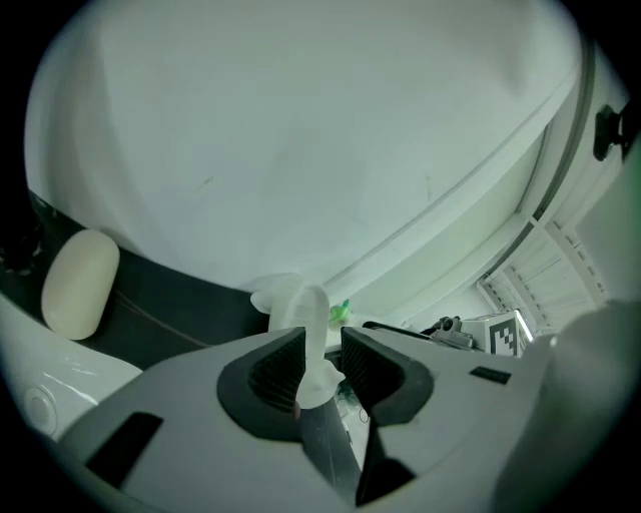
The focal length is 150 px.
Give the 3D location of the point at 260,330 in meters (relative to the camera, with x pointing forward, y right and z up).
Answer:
(0.172, -0.077, -0.094)

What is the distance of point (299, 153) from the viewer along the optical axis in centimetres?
9.1

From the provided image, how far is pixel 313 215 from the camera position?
13.5cm

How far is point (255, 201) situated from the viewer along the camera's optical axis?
0.353 ft

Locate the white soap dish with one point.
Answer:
[303, 313]

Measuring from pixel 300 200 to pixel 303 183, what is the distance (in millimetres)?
15

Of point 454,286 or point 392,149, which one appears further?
point 454,286

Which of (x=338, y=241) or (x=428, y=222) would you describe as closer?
(x=338, y=241)

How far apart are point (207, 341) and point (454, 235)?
1.177m

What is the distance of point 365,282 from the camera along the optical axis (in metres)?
0.278

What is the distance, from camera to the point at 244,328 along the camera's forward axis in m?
0.157

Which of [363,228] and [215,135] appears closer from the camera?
[215,135]

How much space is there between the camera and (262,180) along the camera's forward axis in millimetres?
98

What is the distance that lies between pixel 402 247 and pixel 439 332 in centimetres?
13.8

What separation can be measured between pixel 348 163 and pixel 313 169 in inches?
1.09

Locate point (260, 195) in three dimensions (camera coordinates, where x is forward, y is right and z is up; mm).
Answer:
(105, -46, 45)

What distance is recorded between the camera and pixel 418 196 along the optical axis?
0.510 feet

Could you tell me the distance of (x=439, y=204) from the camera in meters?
0.176
